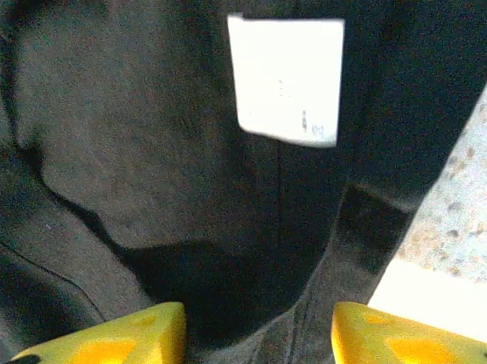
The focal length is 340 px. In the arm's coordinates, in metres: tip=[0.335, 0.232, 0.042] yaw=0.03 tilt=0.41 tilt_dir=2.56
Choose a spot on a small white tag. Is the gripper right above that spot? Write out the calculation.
Small white tag: at (286, 61)
Where the gripper would land: (271, 298)
Offset right in the picture ≈ 0.006 m
Offset up in the picture ≈ 0.067 m
Picture right, in the arm's axes = (cos(yaw), sin(yaw)) = (cos(0.03), sin(0.03)) = (1.000, 0.030)
Picture up, in the arm's axes = (-sin(yaw), cos(yaw)) = (-0.030, 1.000)
Move = offset right × picture right + offset up × picture up = 0.006 × (1.000, 0.030) + 0.067 × (-0.030, 1.000) = (0.004, 0.067) m
Goal = tip + move = (0.335, 0.232) + (0.004, 0.067) = (0.339, 0.299) m
Distance to move = √(0.004² + 0.067²) = 0.067 m
Lined up (within 0.02 m)? 0.067 ≥ 0.02, so no
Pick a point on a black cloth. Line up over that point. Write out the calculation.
Black cloth: at (127, 197)
Where the gripper would land: (271, 298)
Offset right in the picture ≈ -0.048 m
Offset up in the picture ≈ 0.029 m
Picture right, in the arm's axes = (cos(yaw), sin(yaw)) = (cos(0.03), sin(0.03)) = (1.000, 0.030)
Picture up, in the arm's axes = (-sin(yaw), cos(yaw)) = (-0.030, 1.000)
Move = offset right × picture right + offset up × picture up = -0.048 × (1.000, 0.030) + 0.029 × (-0.030, 1.000) = (-0.049, 0.028) m
Goal = tip + move = (0.335, 0.232) + (-0.049, 0.028) = (0.286, 0.260) m
Distance to move = √((-0.049)² + 0.028²) = 0.056 m
Lined up before the move (within 0.02 m)? 0.056 ≥ 0.02, so no
